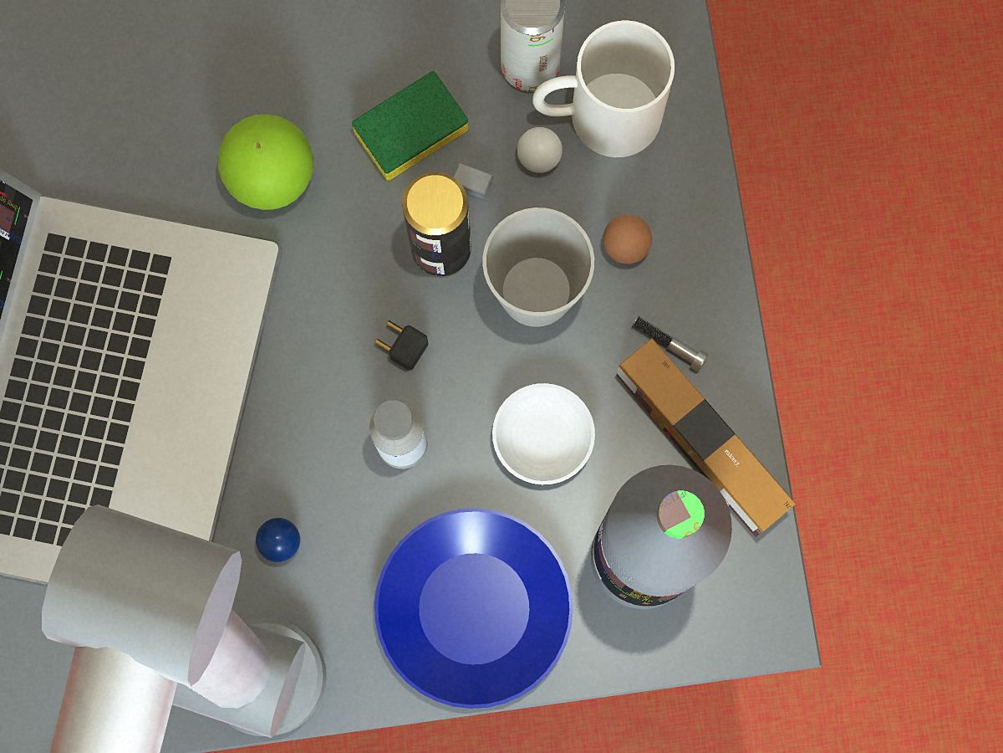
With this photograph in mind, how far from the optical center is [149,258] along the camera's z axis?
4.648ft

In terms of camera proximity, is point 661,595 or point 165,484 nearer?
point 661,595

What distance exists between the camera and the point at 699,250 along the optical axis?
1430 millimetres

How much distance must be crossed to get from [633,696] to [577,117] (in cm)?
87.3

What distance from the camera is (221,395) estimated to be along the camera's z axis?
139.3cm

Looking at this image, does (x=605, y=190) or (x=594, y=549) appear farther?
(x=605, y=190)

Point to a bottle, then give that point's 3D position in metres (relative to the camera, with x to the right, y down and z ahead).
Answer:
[660, 536], at (0.107, 0.108, 1.096)

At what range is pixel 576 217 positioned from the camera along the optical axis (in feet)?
4.71

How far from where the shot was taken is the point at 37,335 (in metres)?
1.40

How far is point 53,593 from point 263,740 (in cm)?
57.7

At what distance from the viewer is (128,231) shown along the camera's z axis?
4.666 ft

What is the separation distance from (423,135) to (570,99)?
0.14 metres

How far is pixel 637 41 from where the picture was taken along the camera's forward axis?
4.539 feet

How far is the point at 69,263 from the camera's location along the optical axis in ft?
4.64

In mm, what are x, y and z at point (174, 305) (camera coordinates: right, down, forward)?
(-284, -61, 1409)

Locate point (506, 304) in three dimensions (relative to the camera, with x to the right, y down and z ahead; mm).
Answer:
(4, -59, 1321)

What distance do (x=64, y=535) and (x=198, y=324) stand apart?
0.694 ft
